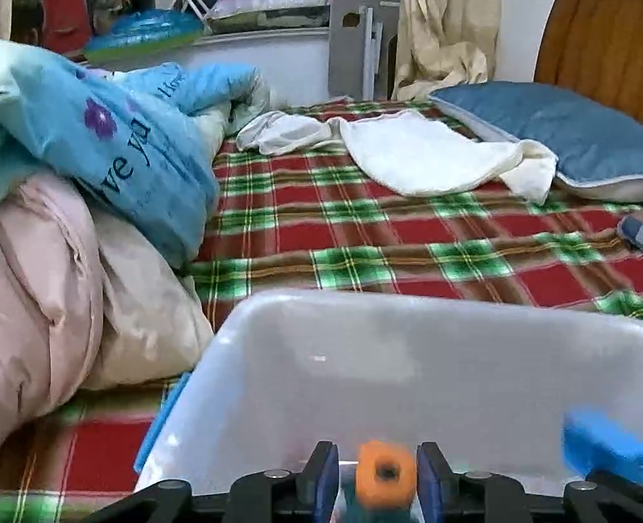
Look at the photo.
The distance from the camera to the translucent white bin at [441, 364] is 281 mm.
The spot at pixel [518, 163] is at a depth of 795 mm.
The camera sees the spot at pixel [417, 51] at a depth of 1612 mm.
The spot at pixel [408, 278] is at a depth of 542 mm.
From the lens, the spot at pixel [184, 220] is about 477 mm away.
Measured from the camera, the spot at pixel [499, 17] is 1720 mm away.
